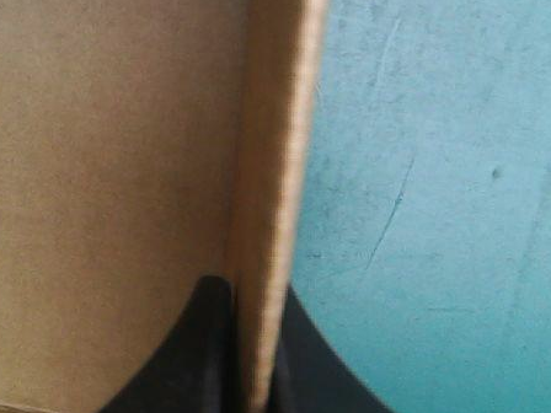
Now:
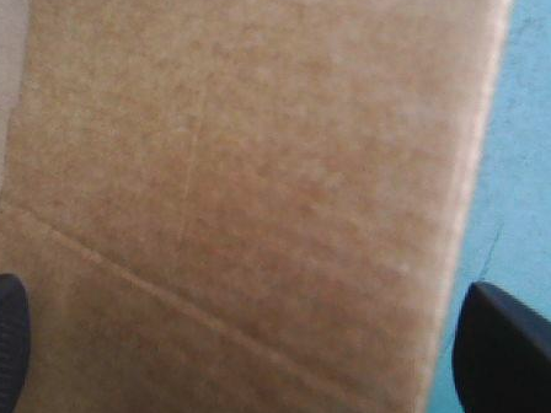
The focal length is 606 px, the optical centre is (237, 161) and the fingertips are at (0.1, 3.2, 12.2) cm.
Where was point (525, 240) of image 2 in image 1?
[435, 166]
